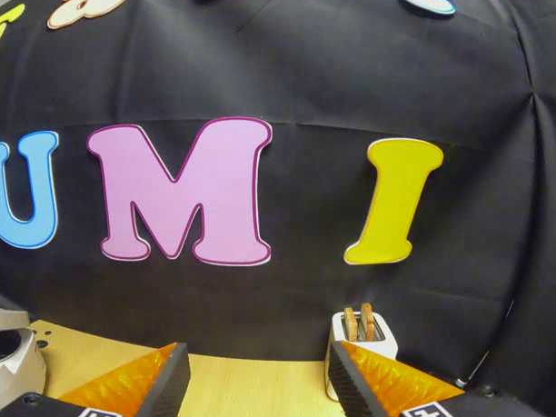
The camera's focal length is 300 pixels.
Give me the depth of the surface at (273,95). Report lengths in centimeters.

49

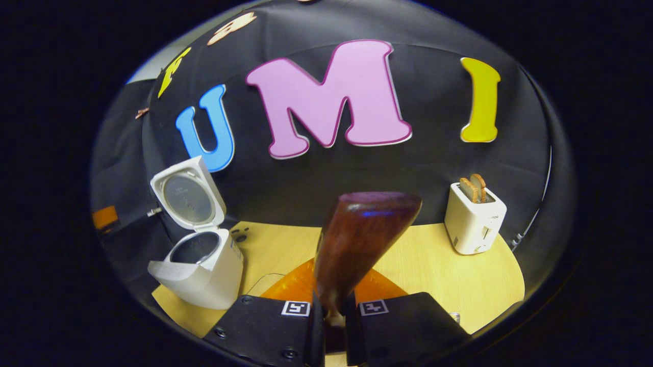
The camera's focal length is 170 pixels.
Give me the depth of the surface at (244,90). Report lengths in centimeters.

31

